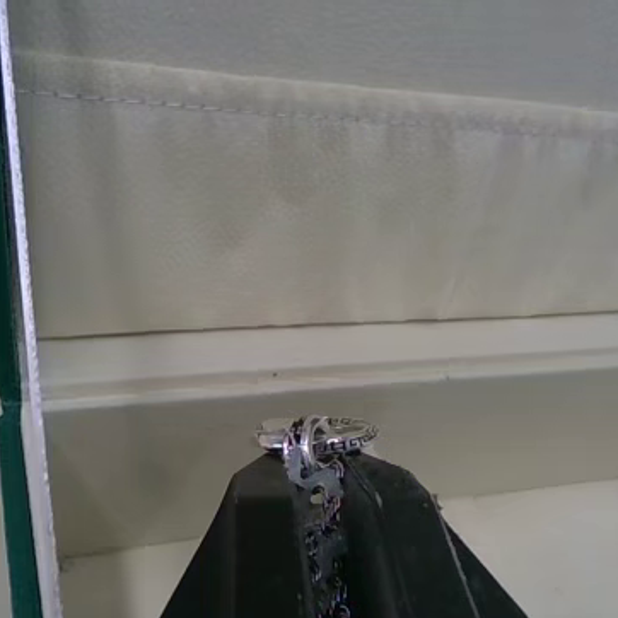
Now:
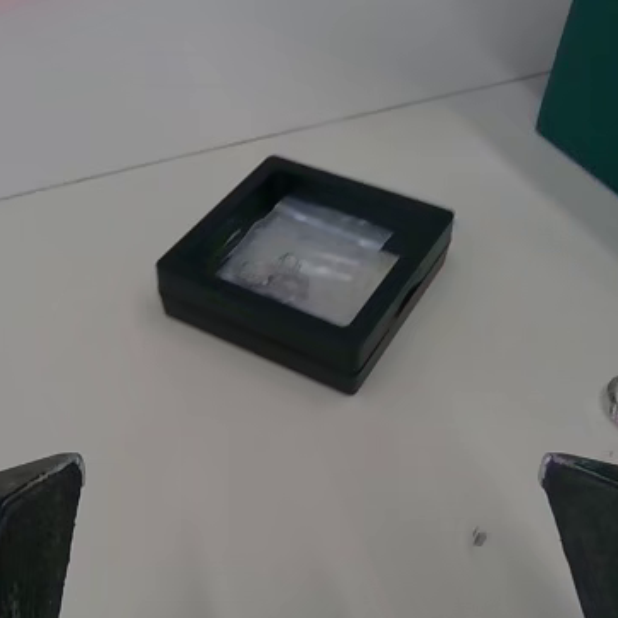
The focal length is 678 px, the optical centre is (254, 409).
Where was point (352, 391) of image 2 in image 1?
out of view
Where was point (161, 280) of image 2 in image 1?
out of view
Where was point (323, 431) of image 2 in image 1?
out of view
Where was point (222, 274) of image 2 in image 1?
out of view
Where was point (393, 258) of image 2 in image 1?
out of view
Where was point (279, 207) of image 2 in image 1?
out of view
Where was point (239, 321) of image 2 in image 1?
out of view
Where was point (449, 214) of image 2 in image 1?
out of view
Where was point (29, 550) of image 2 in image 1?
on the gripper
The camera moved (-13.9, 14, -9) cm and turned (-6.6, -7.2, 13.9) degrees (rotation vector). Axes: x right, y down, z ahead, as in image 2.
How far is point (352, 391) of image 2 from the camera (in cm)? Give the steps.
Same point in image 1: out of view, so can't triangulate
Depth by eye ≈ 19.0 cm
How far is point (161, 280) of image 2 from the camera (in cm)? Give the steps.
Same point in image 1: out of view, so can't triangulate
Depth by eye ≈ 20.4 cm
